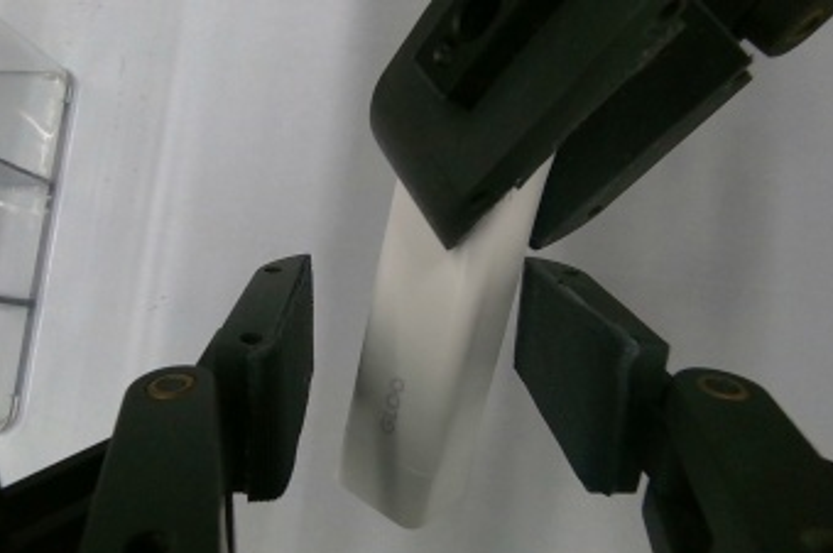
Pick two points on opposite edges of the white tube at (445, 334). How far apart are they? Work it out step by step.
True size: about 2.2 cm
Opposite edges: (370, 315), (498, 348)
Size in the image = sqrt((498 - 370)^2 + (348 - 315)^2) = 132 px
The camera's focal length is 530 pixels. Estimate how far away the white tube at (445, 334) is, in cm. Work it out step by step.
Distance = focal length * true size / size in the image = 530 * 2.2 / 132 = 8.8 cm
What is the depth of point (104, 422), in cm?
16.8
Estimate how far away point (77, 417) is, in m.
0.170
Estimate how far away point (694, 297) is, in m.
0.148
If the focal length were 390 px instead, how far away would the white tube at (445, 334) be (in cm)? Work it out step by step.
Distance = focal length * true size / size in the image = 390 * 2.2 / 132 = 6.5 cm
